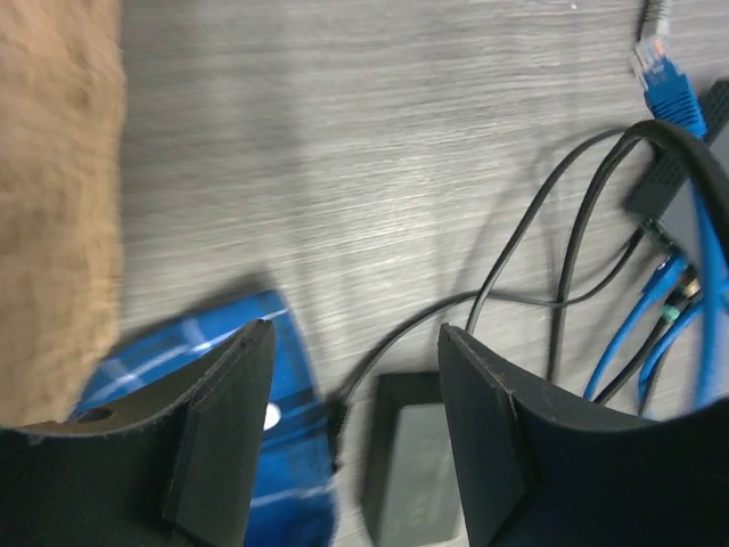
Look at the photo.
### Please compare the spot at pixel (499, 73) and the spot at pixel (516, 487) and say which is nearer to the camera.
the spot at pixel (516, 487)

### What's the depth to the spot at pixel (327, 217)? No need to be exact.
23 cm

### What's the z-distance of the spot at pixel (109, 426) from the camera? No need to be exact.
6 cm

